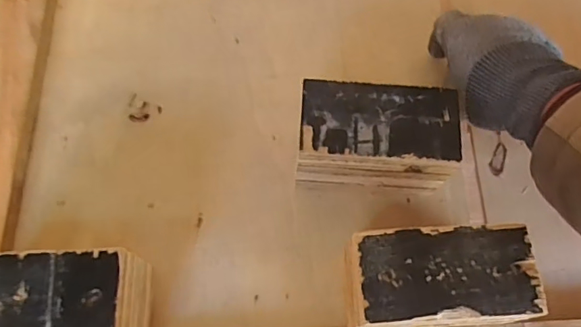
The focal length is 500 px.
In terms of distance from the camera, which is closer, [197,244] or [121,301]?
[121,301]

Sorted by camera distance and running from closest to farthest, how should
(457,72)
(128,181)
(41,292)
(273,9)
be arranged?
1. (41,292)
2. (457,72)
3. (128,181)
4. (273,9)

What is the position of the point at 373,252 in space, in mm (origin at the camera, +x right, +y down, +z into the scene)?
(54, 57, 324)

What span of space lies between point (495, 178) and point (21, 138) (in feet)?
1.36

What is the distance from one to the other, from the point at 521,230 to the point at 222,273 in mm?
225

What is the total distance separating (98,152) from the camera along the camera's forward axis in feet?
1.45

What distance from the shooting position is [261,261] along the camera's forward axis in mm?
406

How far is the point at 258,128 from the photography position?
44.9 cm

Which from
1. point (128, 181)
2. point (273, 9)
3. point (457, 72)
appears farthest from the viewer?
point (273, 9)

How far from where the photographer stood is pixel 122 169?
0.44 meters

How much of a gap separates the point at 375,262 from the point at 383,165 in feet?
0.24

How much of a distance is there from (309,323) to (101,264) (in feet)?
0.54

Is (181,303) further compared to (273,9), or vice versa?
(273,9)

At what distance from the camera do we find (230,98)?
457 millimetres

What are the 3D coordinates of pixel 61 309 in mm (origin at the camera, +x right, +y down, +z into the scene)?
(-138, 88, 309)

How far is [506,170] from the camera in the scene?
43.7cm

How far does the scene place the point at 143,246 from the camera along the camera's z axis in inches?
16.09

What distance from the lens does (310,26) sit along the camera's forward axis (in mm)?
483

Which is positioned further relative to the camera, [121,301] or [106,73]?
[106,73]

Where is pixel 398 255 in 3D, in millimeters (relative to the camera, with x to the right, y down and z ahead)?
(70, 59, 323)

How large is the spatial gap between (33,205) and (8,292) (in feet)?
0.41

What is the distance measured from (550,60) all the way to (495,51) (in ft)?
0.13

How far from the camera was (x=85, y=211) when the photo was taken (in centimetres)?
42.2
